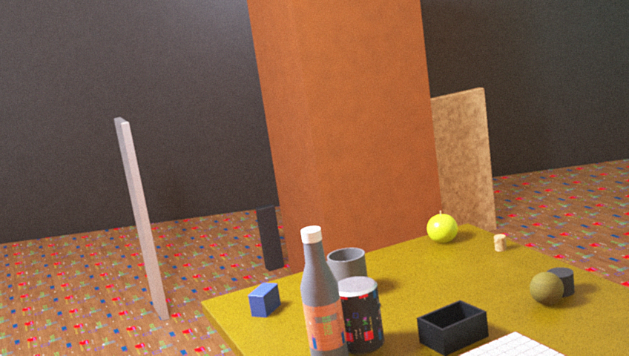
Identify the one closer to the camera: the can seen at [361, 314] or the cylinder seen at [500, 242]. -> The can
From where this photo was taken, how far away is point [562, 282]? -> 1.36 metres
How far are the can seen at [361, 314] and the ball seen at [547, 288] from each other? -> 0.33 metres
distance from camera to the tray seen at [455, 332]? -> 1.23 metres
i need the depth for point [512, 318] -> 1.32 metres
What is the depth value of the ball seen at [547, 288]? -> 1.32 metres
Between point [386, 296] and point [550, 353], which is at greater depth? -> Point [386, 296]
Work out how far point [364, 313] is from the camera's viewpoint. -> 1.25 metres
